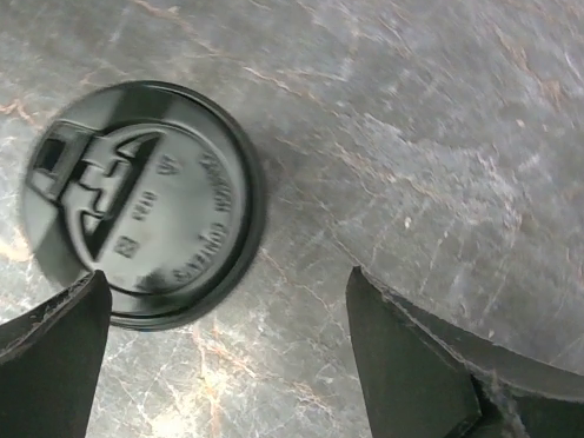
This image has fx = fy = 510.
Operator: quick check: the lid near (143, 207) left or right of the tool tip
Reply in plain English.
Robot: Left for the lid near (143, 207).
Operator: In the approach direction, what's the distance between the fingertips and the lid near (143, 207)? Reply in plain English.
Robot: Around 3.4cm forward.
